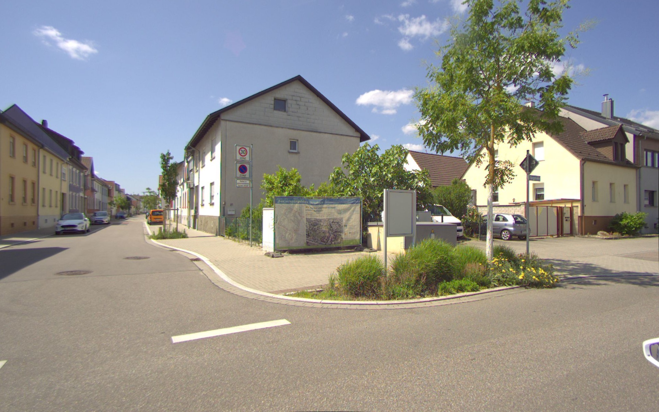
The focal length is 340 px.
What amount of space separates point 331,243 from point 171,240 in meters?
9.66

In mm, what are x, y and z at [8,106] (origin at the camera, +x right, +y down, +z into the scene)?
(-35466, -10701, 37049)

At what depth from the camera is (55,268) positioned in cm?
893

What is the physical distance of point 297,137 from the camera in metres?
23.3

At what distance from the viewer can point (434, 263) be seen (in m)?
7.53

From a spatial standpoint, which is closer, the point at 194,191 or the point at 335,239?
the point at 335,239

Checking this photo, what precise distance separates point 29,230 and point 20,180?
3.76m

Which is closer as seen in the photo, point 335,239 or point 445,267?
point 445,267

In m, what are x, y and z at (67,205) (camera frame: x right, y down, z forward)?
(-31.50, -0.32, 40.31)

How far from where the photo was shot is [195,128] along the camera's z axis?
938 inches

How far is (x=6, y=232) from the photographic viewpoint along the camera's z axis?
21883 mm

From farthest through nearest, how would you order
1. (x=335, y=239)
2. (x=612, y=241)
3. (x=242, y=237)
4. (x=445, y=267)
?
(x=612, y=241) → (x=242, y=237) → (x=335, y=239) → (x=445, y=267)

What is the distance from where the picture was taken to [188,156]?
32542 millimetres

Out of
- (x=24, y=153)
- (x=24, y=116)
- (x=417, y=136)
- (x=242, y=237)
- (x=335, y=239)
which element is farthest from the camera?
(x=24, y=116)

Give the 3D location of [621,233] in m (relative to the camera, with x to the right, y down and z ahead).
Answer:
(18.88, 1.55, 22.08)

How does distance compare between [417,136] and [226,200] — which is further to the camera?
[226,200]

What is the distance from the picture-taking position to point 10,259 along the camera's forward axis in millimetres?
10282

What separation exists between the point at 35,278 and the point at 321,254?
7267 mm

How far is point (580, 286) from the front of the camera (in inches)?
294

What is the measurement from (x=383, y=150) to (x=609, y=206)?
2120 cm

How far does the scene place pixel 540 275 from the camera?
7568 millimetres

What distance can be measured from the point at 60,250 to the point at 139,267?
585cm

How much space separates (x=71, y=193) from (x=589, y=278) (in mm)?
52460
